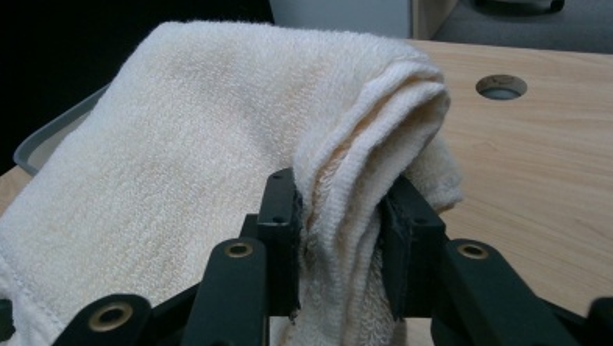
- the surface at (116, 161) camera depth: 12.2cm.
- camera depth of the surface at (36, 261): 11.3cm.
- distance camera to the surface at (308, 153): 8.4cm.
- far object the surface at (598, 108) vs the surface at (169, 254): The surface at (598, 108).
- the surface at (117, 303) z-depth: 5.8cm.
- the surface at (356, 98) z distance from camera: 7.8cm.
